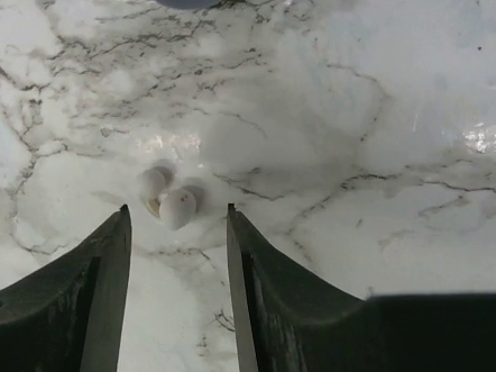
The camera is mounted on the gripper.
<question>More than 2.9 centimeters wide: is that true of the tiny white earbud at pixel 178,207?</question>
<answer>no</answer>
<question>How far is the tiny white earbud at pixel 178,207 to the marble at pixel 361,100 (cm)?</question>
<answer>about 8.1 centimeters</answer>
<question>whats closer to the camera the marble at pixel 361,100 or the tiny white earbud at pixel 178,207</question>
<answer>the marble</answer>
